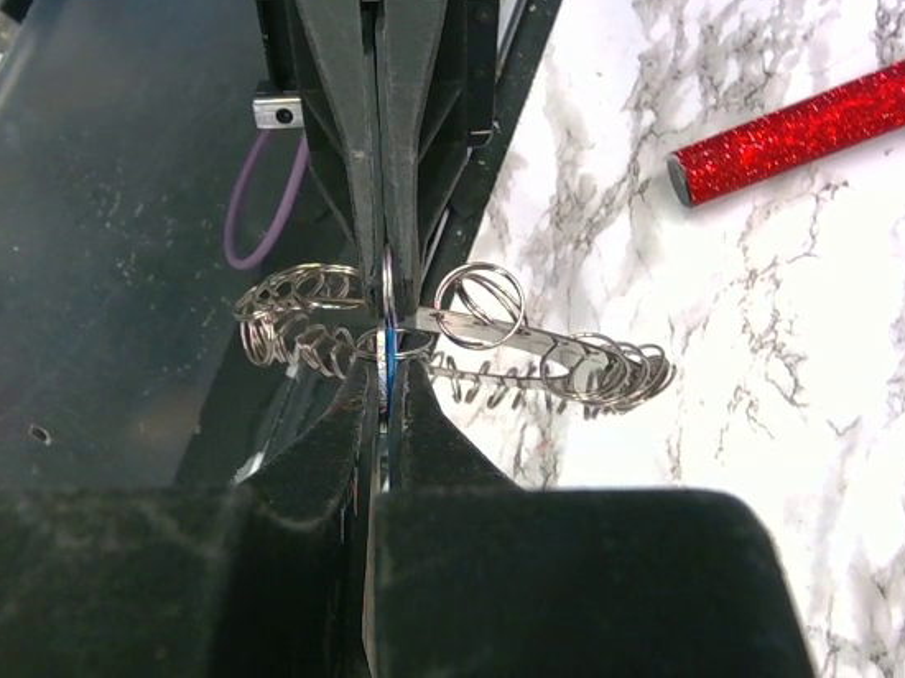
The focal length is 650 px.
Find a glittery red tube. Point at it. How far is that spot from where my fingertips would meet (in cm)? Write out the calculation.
Where the fingertips would meet: at (392, 372), depth ≈ 14.9 cm
Glittery red tube: at (866, 109), depth ≈ 38.6 cm
Ahead = object depth − fingertip depth = 38.6 − 14.9 = 23.7 cm
Right of the fingertips ≈ 27.7 cm
Down from the fingertips ≈ -12.7 cm
Straight-line distance = √(ahead² + right² + down²) = √(23.7² + 27.7² + (-12.7)²) = 38.6 cm
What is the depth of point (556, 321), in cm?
43.5
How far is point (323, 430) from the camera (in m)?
0.101
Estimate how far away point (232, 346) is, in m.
0.495
